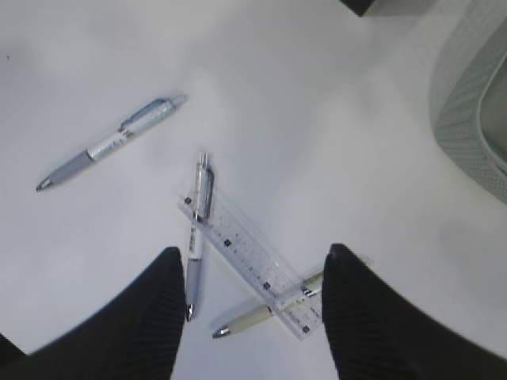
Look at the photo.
the ruler grip opening:
3.6 cm
length of the ruler:
13.8 cm
depth to the ruler:
34.3 cm
